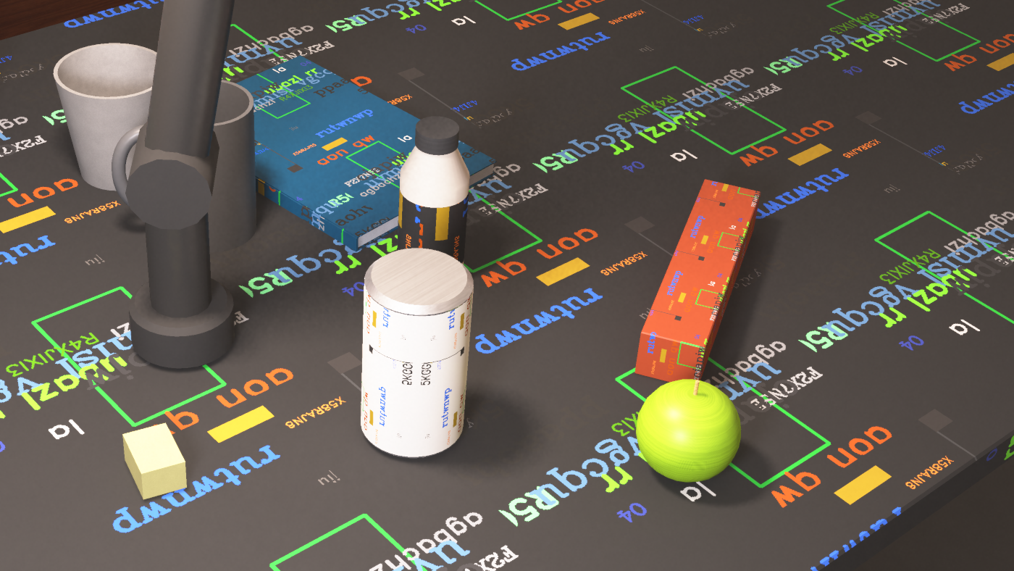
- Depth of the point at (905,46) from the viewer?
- approx. 60.4 inches
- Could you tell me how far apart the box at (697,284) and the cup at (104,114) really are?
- approx. 17.7 inches
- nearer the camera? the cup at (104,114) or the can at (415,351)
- the can
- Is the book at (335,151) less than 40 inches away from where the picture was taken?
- no
